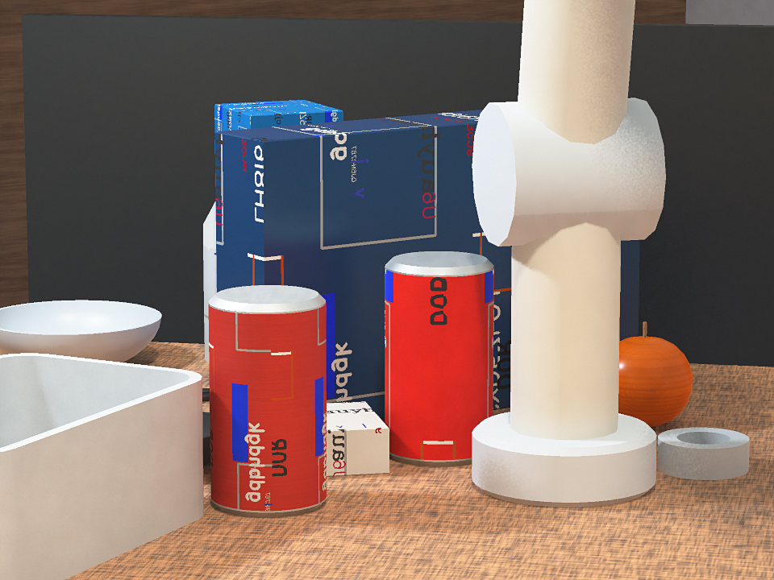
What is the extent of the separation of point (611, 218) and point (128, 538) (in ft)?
1.07

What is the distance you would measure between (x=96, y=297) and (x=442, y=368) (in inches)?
28.73

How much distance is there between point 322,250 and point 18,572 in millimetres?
389

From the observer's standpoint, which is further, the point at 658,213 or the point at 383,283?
the point at 383,283

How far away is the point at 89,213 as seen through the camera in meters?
2.27

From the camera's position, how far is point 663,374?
1.69 m

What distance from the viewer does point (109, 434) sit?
141.3cm

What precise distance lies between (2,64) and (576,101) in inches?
131.42

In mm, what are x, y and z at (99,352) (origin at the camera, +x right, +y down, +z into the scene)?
(-198, 43, 1851)

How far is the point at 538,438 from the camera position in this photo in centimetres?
154.3

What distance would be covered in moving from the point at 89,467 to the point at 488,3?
12.782 feet

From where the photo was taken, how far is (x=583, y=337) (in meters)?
1.53

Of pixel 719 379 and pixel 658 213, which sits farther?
pixel 719 379

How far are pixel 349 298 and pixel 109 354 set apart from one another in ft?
0.80

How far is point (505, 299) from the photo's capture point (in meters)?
1.76

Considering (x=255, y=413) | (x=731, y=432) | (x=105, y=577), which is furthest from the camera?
(x=731, y=432)

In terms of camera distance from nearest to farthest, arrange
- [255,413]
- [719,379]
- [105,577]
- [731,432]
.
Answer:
[105,577], [255,413], [731,432], [719,379]

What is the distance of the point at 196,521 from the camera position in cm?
149.8

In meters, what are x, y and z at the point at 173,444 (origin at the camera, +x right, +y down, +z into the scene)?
(-0.117, 0.085, 1.472)

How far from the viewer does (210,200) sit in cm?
224.3

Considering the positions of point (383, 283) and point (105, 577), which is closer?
point (105, 577)

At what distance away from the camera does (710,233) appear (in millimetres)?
2166

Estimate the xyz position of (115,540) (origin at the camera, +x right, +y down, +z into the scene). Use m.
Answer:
(-0.144, 0.133, 1.428)
